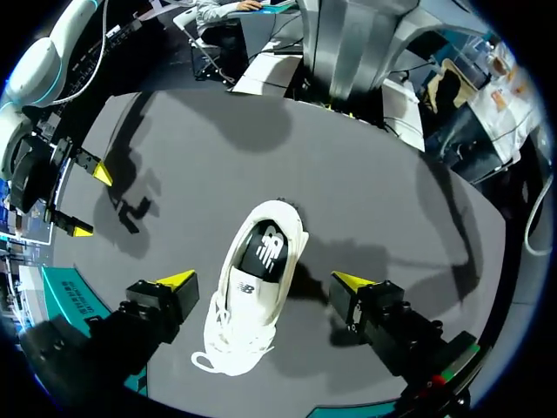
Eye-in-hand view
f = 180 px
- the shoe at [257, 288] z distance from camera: 20 cm
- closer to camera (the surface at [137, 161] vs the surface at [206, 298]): the surface at [206, 298]
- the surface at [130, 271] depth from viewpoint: 29 cm
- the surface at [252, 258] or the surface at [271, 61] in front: the surface at [252, 258]
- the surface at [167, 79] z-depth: 139 cm
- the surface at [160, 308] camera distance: 6 cm
